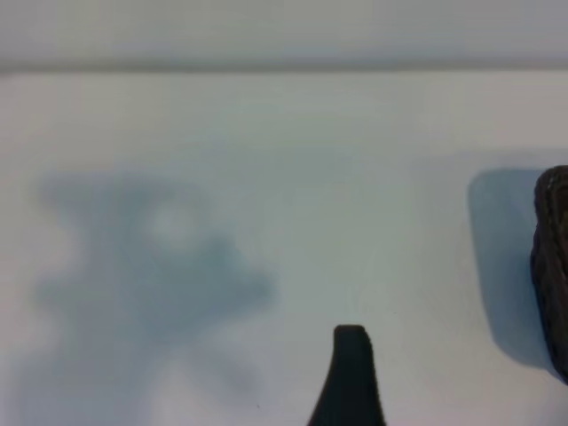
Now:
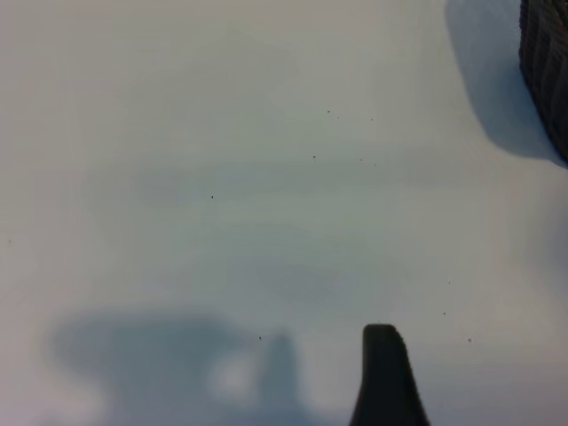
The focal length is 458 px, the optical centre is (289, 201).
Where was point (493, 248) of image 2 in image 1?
out of view
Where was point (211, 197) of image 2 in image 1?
[243, 391]
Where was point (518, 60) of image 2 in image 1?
[529, 256]
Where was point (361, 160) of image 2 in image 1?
[377, 357]
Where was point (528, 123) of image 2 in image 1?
[530, 328]
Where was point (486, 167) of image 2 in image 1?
[488, 375]
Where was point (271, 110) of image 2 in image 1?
[299, 292]
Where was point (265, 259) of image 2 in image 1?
out of view
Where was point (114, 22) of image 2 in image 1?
[159, 172]
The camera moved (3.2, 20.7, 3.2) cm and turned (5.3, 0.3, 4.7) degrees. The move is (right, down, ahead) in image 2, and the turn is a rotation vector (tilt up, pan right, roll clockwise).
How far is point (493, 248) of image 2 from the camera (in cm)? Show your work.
Match in image 1: out of view, so can't triangulate
Estimated depth ~ 33.0 cm
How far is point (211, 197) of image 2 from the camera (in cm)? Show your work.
Match in image 1: (243, 391)
Lens distortion: small
Corrected for the turn = (243, 391) rotated by (-5.3, -0.3, -4.7) degrees = (257, 446)
Shift in y = 446 - 197 = 249 px
Pixels from centre = 446 - 201 = 245 px
Depth = (focal length * move down - pixels from centre * move ahead) / shift = (458 * 20.7 - 245 * 3.2) / 249 = (9480.6 - 784) / 249 = 8696.6 / 249 = 34.9 cm
